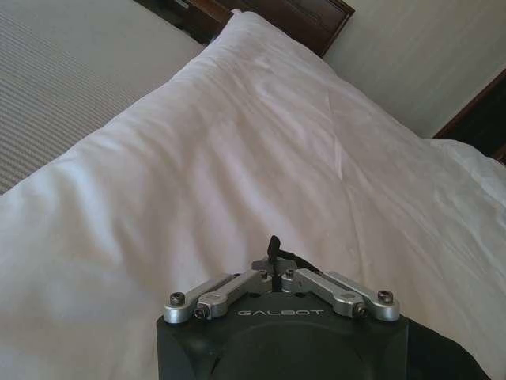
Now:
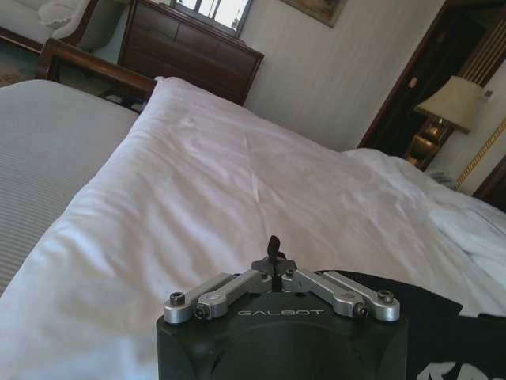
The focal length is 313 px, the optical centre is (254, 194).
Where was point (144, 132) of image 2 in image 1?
[210, 60]
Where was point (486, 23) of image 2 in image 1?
out of view
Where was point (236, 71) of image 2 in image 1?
[319, 25]
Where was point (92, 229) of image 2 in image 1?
[108, 171]
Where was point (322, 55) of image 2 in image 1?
[421, 22]
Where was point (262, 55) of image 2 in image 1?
[352, 11]
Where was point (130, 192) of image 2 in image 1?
[176, 129]
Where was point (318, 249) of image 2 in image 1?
[416, 266]
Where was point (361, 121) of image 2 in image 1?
[446, 109]
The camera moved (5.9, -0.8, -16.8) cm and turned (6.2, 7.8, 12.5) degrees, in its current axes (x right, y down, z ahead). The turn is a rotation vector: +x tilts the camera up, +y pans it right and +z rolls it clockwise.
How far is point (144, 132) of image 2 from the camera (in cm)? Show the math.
Match in image 1: (210, 60)
Lens distortion: small
Corrected for the turn = (210, 60) rotated by (-6.2, -7.8, -12.5) degrees = (144, 111)
Parallax in y = 111 - 132 = -21 px
Pixels from centre = 111 - 194 = -83 px
Depth = (focal length * move down - pixels from centre * move ahead) / parallax = (313 * (-0.8) - (-83) * (-16.8)) / (-21) = (-250.4 - 1394.4) / (-21) = -1644.8 / (-21) = 78.3 cm
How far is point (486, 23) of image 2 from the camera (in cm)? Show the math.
Match in image 1: out of view, so can't triangulate
Depth ≈ 297.9 cm
